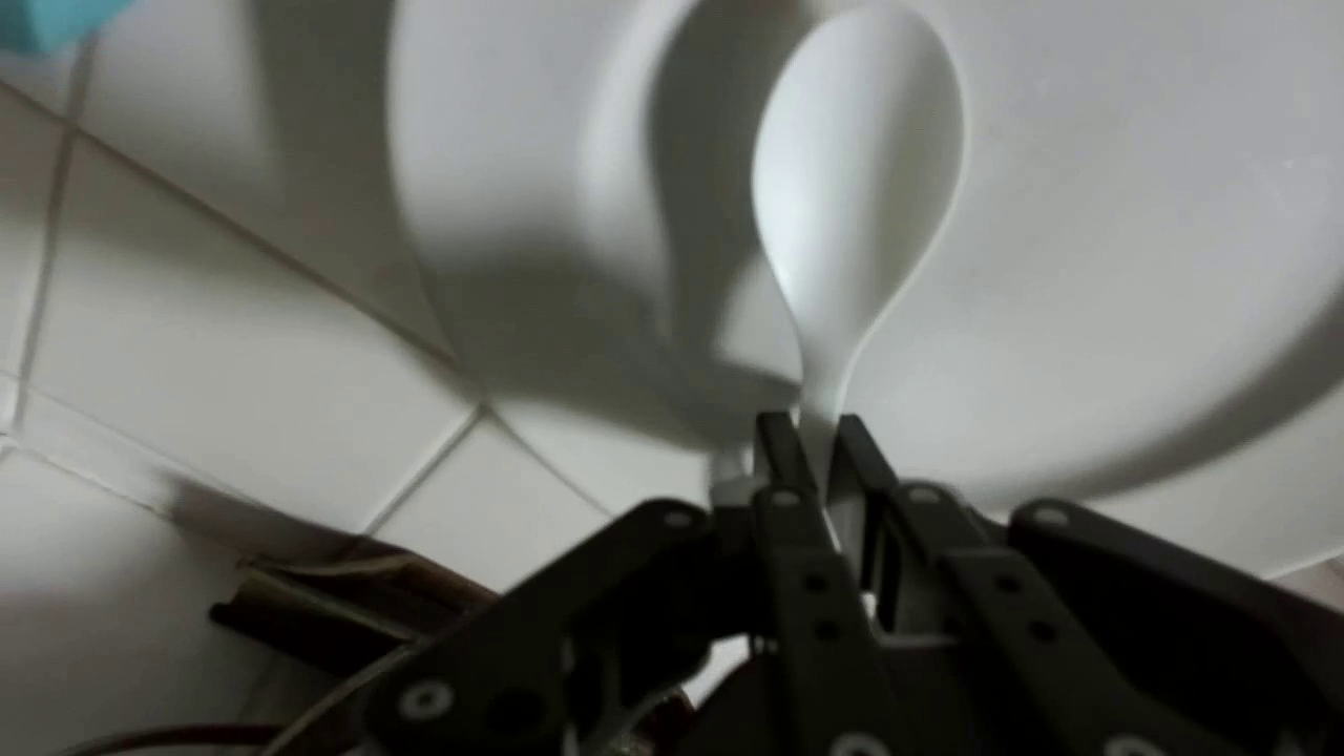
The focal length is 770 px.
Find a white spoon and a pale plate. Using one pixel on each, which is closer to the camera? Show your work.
White spoon: at (856, 164), depth ≈ 13.3 cm
Pale plate: at (1104, 358), depth ≈ 15.4 cm
Compare the depths: 13.3 < 15.4
Closer to the camera: white spoon
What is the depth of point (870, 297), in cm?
14.9
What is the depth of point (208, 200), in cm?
17.6
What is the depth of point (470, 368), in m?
0.173
